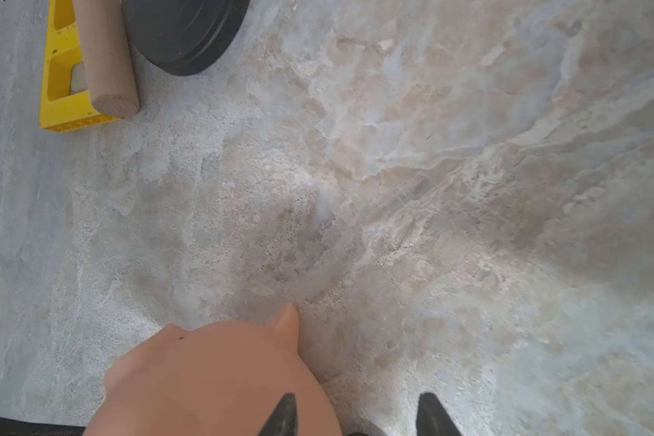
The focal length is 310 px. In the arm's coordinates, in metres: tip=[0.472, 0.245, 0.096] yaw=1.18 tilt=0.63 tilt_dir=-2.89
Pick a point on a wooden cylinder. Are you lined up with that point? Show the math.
Wooden cylinder: at (105, 50)
Where the gripper would land if it went straight down: (417, 336)
Error right in the picture ≈ -0.229 m
Error up in the picture ≈ 0.179 m
Picture right, in the arm's axes = (cos(yaw), sin(yaw)) = (cos(1.18), sin(1.18)) = (0.381, 0.925)
Picture up, in the arm's axes = (-sin(yaw), cos(yaw)) = (-0.925, 0.381)
Move = error right × picture right + error up × picture up = -0.229 × (0.381, 0.925) + 0.179 × (-0.925, 0.381) = (-0.253, -0.144) m
Target = tip + move = (0.472, 0.245) + (-0.253, -0.144) = (0.219, 0.101) m
Distance to move = √((-0.253)² + (-0.144)²) = 0.291 m
Lined up (within 0.02 m)? 0.291 ≥ 0.02, so no
